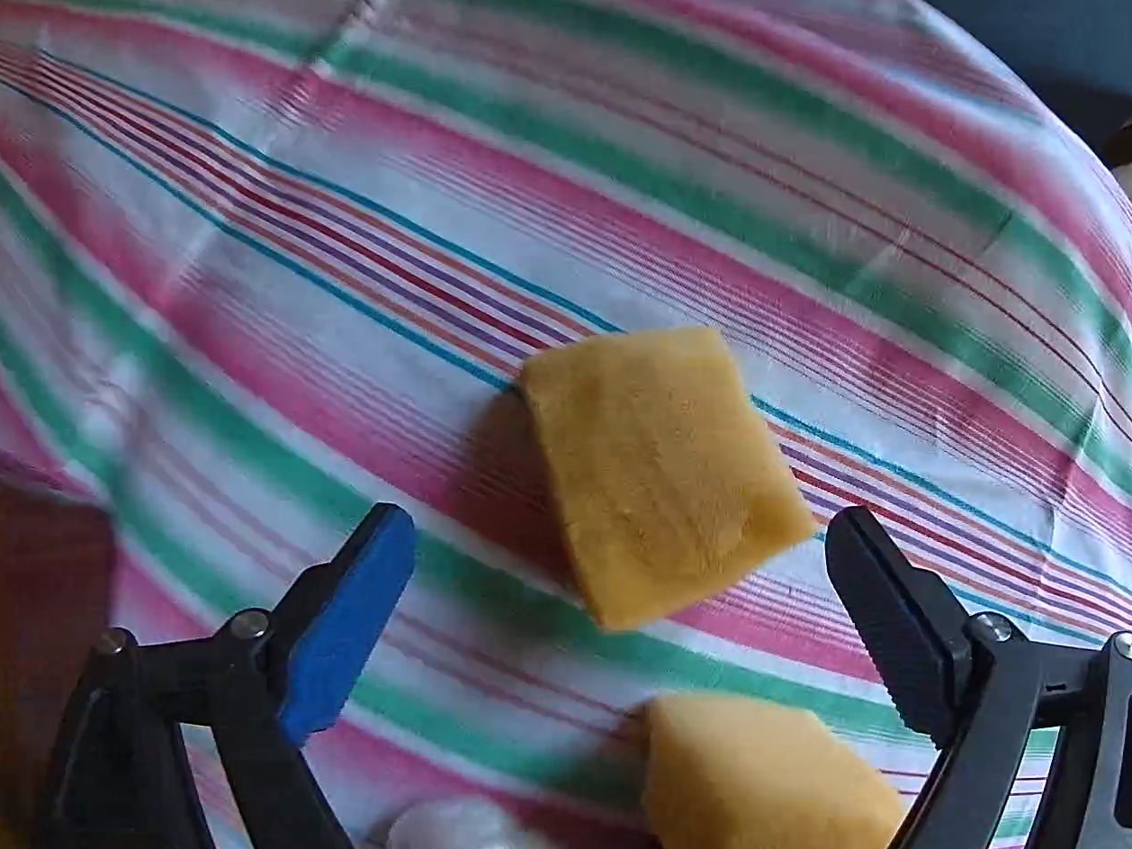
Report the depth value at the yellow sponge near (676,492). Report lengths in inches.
About 4.9in
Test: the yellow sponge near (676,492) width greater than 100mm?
Nope
